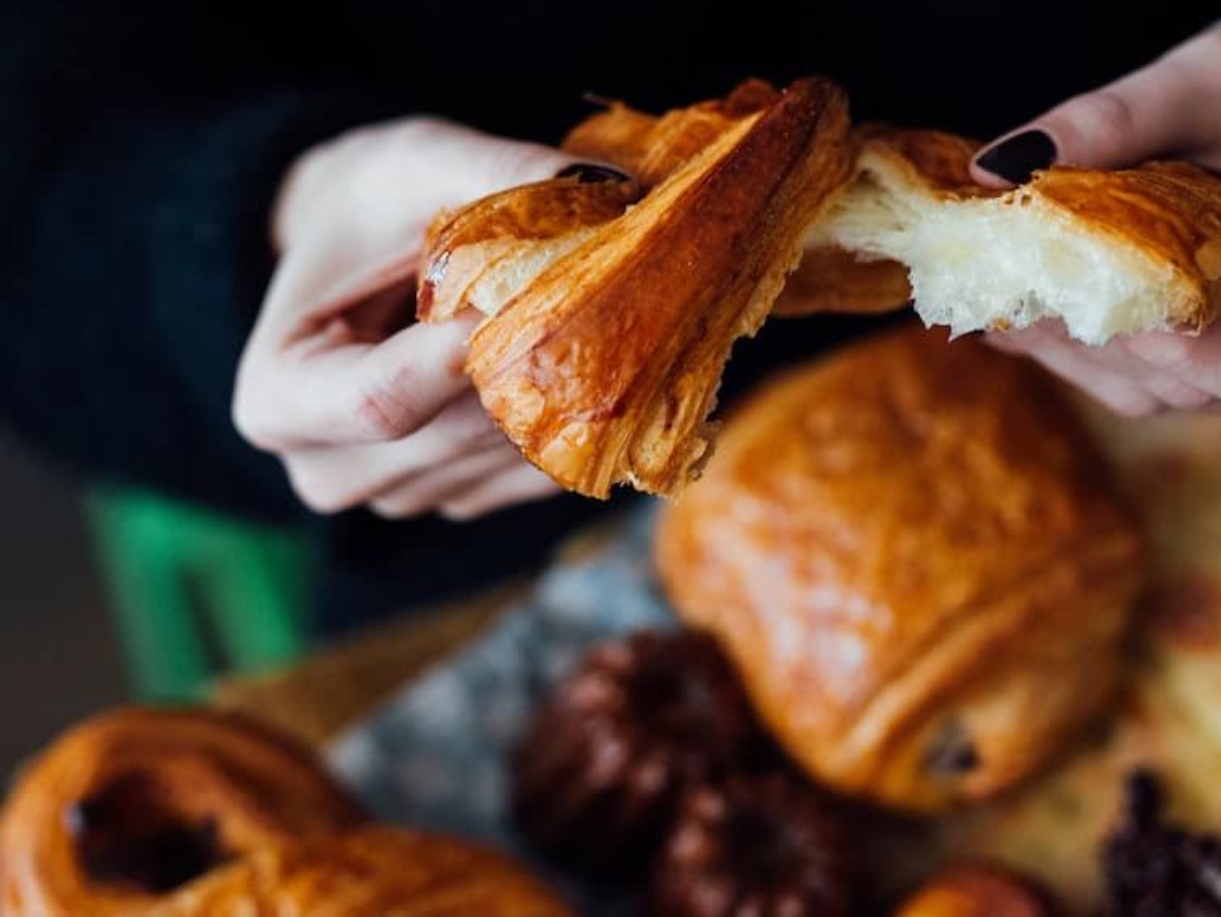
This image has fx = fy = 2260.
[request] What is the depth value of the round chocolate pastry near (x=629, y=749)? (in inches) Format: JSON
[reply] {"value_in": 19.1}
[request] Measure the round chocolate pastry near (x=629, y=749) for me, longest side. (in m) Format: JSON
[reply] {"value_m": 0.058}
